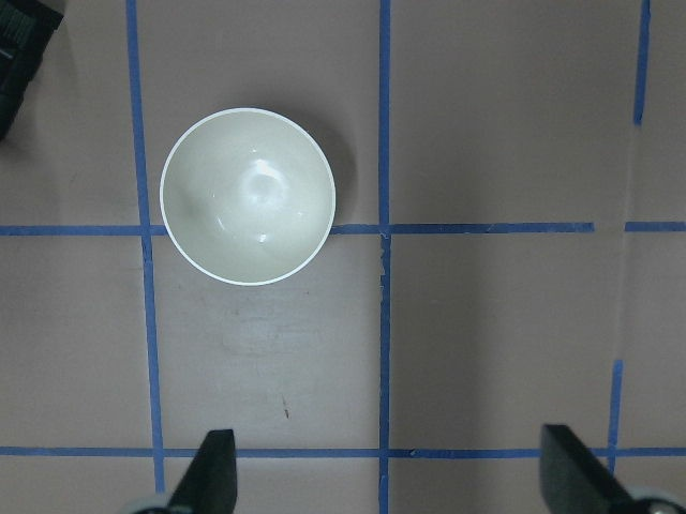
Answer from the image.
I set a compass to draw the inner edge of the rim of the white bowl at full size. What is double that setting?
About 14 centimetres.
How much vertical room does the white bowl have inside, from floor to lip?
About 7 centimetres.
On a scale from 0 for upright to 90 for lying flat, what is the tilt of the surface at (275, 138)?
About 28°.
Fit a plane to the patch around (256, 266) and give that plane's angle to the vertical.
About 14°.
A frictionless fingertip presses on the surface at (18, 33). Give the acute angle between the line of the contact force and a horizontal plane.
About 63°.
